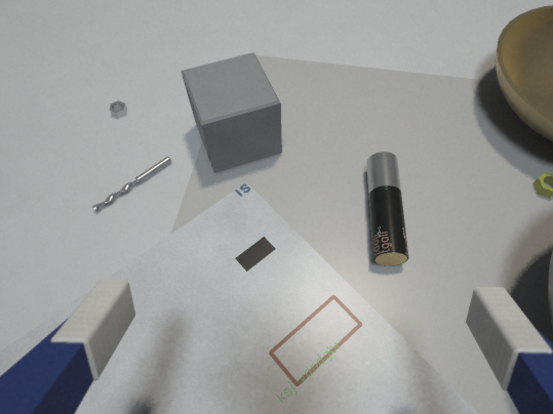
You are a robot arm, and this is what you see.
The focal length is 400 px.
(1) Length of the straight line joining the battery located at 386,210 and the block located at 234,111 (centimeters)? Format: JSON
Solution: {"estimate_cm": 9.7}
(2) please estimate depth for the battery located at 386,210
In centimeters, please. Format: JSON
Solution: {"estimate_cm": 21.3}
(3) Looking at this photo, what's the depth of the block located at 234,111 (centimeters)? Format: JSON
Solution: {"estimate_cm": 21.8}
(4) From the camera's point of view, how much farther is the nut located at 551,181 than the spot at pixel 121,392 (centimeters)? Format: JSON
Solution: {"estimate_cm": 7.7}
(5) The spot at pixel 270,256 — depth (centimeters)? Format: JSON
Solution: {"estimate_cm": 19.0}
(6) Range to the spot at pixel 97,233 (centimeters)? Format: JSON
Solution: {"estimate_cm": 23.3}
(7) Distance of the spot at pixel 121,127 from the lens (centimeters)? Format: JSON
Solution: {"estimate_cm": 27.4}
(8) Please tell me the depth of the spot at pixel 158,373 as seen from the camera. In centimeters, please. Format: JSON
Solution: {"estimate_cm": 16.4}
